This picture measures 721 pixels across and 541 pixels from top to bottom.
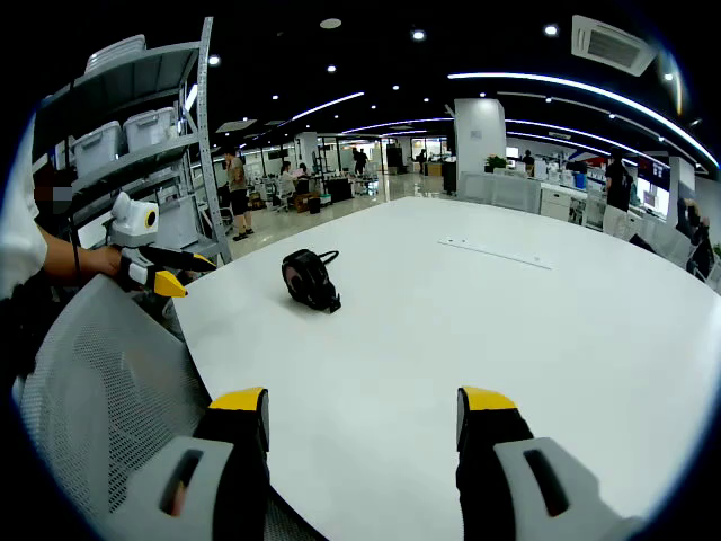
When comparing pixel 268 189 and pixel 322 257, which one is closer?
pixel 322 257

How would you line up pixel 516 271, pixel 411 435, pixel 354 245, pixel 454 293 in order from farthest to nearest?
pixel 354 245 > pixel 516 271 > pixel 454 293 > pixel 411 435

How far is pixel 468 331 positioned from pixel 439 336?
4.1cm

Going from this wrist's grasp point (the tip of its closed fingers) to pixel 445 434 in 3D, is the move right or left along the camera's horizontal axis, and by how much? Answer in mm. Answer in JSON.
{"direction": "right", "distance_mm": 70}

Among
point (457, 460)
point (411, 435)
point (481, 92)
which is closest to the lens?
point (457, 460)

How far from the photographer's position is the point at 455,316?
32.2 cm

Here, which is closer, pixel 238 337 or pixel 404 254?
pixel 238 337

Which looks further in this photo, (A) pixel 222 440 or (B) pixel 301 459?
(B) pixel 301 459

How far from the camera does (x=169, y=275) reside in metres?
0.22

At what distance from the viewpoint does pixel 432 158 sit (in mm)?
5112

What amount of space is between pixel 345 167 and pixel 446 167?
96.44 inches

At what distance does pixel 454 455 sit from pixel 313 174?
5.76m

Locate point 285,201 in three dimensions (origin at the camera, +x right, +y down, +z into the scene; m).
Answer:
(-1.729, -1.730, 4.865)

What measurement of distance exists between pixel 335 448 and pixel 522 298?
35.5cm

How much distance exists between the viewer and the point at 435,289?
0.39m

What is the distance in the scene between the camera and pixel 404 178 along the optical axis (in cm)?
511.9

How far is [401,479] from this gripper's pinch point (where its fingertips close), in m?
0.10

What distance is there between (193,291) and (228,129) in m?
5.79

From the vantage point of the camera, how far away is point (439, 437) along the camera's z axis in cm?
17.2

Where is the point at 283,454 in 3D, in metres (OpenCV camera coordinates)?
(-0.073, 0.159, 0.165)

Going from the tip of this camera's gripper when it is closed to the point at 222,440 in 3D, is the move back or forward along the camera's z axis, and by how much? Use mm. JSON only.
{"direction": "back", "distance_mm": 45}

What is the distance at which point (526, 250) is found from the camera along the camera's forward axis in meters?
0.50

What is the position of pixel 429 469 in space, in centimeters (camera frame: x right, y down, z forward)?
(5.4, 15.7, 14.6)

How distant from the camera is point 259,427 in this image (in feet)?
0.34

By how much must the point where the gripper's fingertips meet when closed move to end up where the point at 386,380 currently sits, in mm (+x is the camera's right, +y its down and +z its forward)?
(21, 47, 115)

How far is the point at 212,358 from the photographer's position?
10.96 inches

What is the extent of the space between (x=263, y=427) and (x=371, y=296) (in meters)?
0.29
